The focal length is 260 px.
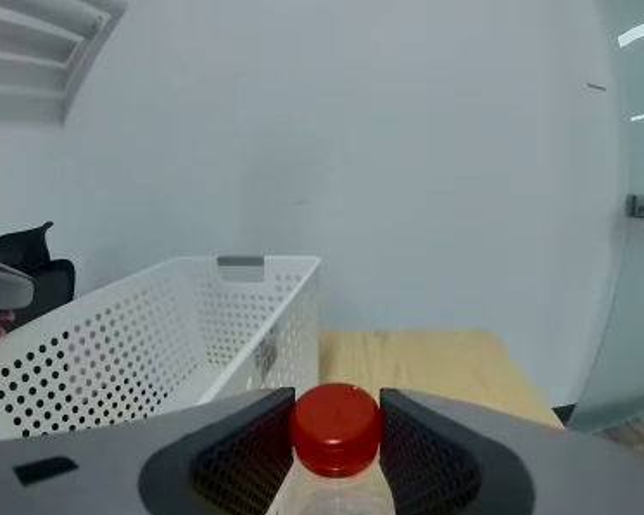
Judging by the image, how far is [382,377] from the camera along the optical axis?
16.40 inches

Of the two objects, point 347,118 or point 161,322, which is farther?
point 347,118

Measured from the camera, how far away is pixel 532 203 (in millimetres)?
663

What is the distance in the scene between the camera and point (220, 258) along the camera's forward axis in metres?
0.39

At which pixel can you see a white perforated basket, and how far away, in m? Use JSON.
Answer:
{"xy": [137, 324], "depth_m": 0.322}

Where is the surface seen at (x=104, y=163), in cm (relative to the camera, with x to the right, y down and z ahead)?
(-97.4, -41.5, 95.8)

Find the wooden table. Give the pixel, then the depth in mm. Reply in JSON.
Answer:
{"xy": [437, 367], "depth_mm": 429}

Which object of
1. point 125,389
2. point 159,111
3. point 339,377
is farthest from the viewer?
point 159,111

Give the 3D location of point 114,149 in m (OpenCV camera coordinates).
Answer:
(-0.893, -0.458, 0.927)

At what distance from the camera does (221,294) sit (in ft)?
1.32

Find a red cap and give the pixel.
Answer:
[337,431]

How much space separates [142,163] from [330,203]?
0.78 metres

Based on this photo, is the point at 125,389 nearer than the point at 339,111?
Yes

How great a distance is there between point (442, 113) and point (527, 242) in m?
0.49

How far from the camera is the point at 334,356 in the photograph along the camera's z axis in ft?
1.56

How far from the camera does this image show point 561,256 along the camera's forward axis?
67.7 centimetres

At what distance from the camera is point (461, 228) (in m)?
0.74

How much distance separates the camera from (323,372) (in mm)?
437

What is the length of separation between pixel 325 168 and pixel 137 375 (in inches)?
27.33

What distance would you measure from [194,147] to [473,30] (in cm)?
99.1
